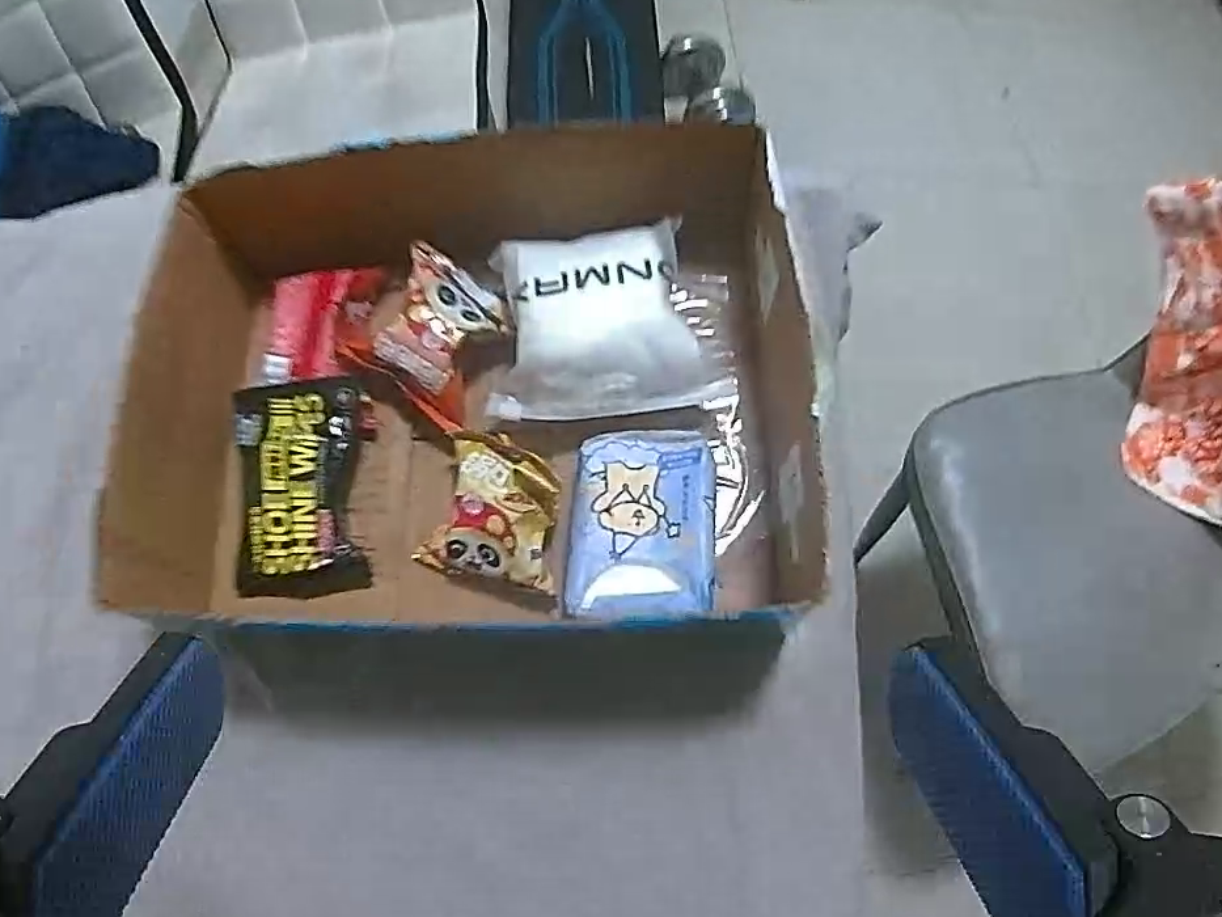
required jaw opening for the blue pack: 70 mm
depth of the blue pack: 404 mm
the white pouch camera depth: 410 mm
